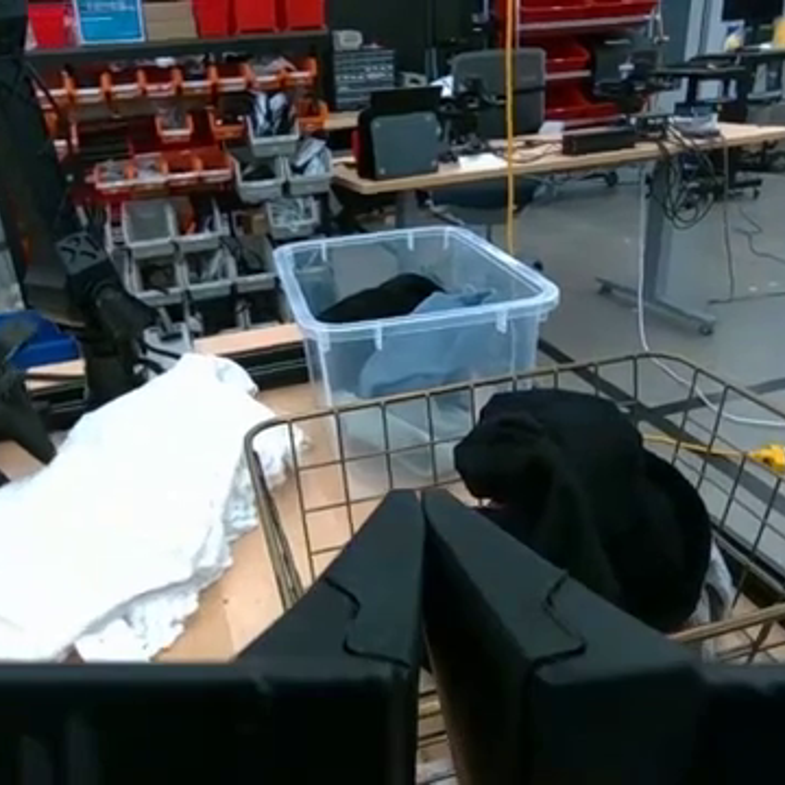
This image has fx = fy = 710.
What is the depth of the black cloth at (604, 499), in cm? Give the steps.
True size ≈ 12.5 cm
Edge pixels: (483, 415), (705, 569)
Size in the image = sqrt((705 - 483)^2 + (569 - 415)^2) = 270 px
Distance = focal length * true size / size in the image = 710 * 12.5 / 270 = 32.9 cm
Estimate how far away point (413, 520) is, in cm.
9.1
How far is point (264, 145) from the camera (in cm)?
215.8
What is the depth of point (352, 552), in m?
0.081
